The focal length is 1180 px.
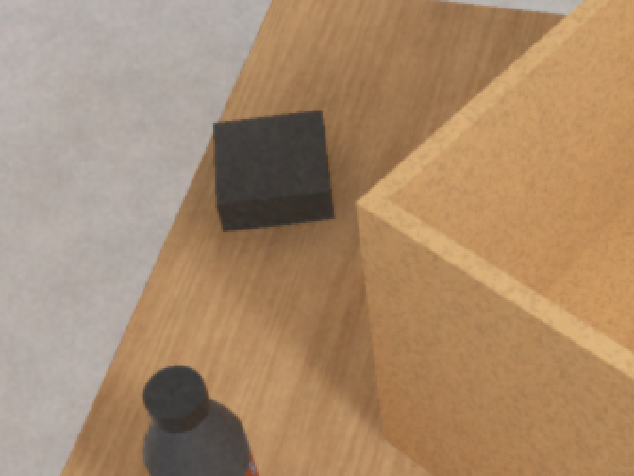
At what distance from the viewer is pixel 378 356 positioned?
64.5 cm

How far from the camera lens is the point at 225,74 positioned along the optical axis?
79.45 inches

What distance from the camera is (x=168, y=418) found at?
55.4cm

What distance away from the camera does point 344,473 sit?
71.0 centimetres

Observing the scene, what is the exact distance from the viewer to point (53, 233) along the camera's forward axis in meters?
1.829

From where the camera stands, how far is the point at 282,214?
832 mm

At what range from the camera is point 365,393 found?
74.5 cm

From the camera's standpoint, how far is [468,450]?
25.16 inches
